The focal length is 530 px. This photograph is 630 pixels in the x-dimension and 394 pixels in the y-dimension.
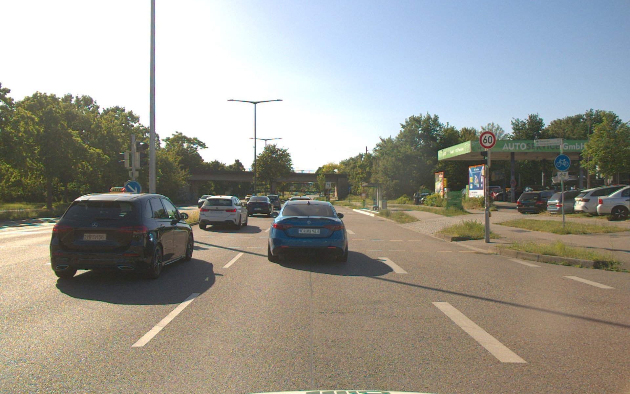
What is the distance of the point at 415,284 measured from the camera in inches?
375

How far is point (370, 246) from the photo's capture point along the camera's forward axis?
17092 millimetres

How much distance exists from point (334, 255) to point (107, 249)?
4.92 m

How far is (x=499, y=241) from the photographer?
18.5 meters

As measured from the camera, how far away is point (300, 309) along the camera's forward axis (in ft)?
24.2

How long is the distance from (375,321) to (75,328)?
3.58 m

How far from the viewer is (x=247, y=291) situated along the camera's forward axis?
28.3 ft

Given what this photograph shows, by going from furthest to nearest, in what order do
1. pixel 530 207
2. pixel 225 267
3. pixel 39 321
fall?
pixel 530 207, pixel 225 267, pixel 39 321

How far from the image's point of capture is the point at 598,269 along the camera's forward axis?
11.8 metres

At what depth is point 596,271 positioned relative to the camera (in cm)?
1152

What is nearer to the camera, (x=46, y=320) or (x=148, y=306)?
(x=46, y=320)

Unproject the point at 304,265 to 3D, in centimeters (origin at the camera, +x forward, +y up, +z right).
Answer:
(1206, -155, -36)

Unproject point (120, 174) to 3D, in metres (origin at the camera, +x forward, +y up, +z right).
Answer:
(68.96, 2.42, -26.02)

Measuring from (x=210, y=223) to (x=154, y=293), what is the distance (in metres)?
14.0

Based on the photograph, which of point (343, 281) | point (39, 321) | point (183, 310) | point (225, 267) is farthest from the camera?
point (225, 267)

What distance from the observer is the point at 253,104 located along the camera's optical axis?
6186 cm

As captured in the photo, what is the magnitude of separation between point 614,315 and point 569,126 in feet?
263

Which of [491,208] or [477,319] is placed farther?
[491,208]

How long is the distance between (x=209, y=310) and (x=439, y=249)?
423 inches

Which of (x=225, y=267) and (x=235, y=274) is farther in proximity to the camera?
(x=225, y=267)

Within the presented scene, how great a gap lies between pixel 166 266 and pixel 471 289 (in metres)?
5.65

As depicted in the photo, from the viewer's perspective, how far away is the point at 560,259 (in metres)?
13.1

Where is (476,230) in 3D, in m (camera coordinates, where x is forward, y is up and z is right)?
(20.82, -1.37, 6.14)
